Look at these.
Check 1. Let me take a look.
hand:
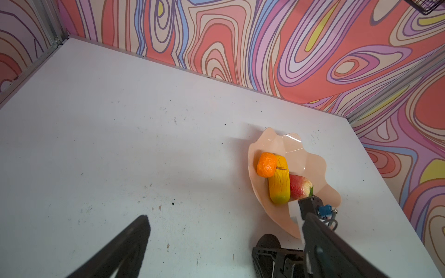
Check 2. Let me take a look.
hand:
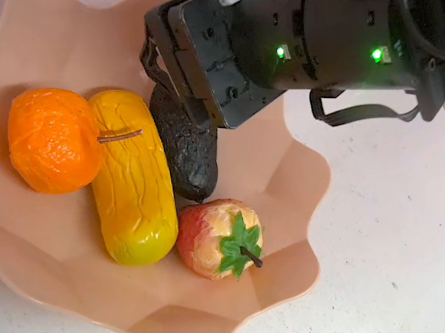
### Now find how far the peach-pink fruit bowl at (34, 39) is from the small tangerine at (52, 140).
I'd say 8.0 cm.

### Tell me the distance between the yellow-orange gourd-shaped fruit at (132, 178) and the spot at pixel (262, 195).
Estimated: 11.9 cm.

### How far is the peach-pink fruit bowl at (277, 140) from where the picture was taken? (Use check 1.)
About 44.4 cm.

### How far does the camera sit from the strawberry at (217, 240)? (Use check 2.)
30.5 cm, roughly.

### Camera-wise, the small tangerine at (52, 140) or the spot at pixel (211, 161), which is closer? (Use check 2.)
The small tangerine at (52, 140), I think.

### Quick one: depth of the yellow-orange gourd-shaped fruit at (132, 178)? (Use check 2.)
30.7 cm or so.

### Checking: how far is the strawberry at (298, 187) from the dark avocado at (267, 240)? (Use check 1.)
13.8 cm or so.

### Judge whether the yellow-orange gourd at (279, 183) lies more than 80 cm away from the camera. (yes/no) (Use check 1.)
no

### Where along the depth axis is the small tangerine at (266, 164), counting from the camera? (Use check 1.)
Approximately 35.5 cm.

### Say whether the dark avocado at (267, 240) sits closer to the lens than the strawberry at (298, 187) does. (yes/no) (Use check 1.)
yes

